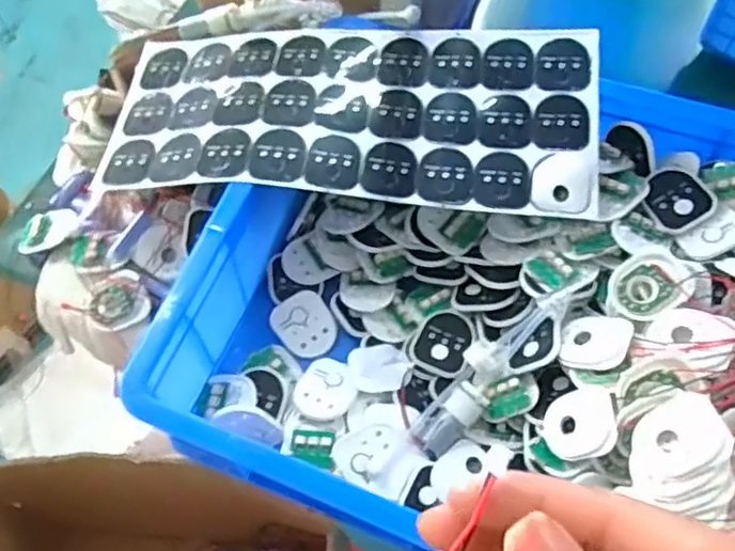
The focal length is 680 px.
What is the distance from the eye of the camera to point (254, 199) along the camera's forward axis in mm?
563

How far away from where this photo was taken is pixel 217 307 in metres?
0.561

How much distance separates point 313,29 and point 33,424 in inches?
46.10

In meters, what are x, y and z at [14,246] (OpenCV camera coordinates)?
(-0.349, -0.029, 0.672)

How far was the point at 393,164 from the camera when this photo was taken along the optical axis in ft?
1.870

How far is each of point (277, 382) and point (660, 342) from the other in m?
0.306

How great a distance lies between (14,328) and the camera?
1.428 m

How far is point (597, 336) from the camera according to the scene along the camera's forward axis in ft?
1.715

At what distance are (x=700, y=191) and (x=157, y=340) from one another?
449mm

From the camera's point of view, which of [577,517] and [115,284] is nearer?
[577,517]

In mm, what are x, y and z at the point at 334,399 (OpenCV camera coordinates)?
(-27, 104, 569)

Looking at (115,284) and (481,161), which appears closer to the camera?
(481,161)

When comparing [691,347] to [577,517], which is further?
[691,347]

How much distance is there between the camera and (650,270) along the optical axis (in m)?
0.520

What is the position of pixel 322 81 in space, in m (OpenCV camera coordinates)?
(-0.041, -0.173, 0.607)

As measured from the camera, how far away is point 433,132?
22.96 inches

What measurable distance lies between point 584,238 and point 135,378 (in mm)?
370

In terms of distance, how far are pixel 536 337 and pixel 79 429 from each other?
1.238 metres

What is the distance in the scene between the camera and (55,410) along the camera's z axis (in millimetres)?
1463

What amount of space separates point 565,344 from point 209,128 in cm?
35.2

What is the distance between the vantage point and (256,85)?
609 mm

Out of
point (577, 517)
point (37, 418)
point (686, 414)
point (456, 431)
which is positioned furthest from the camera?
point (37, 418)

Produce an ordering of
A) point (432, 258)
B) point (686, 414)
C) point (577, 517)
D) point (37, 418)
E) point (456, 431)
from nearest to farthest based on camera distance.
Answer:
1. point (577, 517)
2. point (686, 414)
3. point (456, 431)
4. point (432, 258)
5. point (37, 418)
